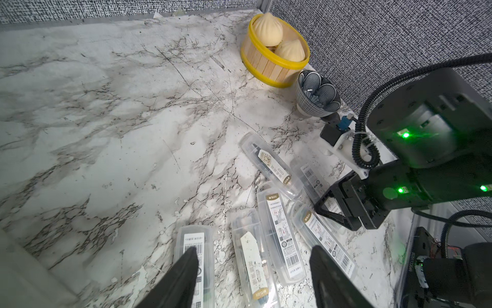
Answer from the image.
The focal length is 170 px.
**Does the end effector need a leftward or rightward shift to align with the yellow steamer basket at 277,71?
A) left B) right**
B) right

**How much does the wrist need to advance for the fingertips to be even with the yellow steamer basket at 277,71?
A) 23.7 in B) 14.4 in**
B) 14.4 in

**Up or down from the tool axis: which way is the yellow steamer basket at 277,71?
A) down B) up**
B) up

